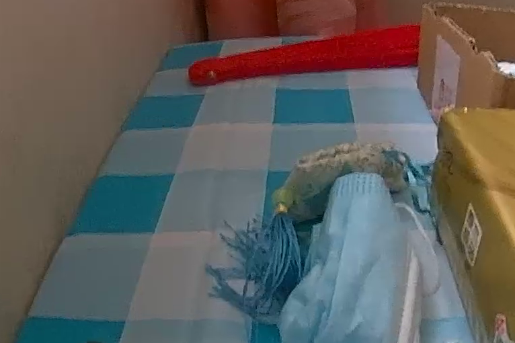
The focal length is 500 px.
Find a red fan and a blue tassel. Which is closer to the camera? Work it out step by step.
Red fan: pixel (394, 46), depth ~ 40.2 cm
Blue tassel: pixel (267, 255), depth ~ 21.3 cm
Compare the depths: 21.3 < 40.2
Closer to the camera: blue tassel
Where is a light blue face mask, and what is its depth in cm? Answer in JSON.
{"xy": [353, 316], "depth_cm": 17.0}
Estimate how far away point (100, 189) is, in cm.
28.7
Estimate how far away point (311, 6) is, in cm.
50.6
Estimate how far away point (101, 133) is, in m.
0.311
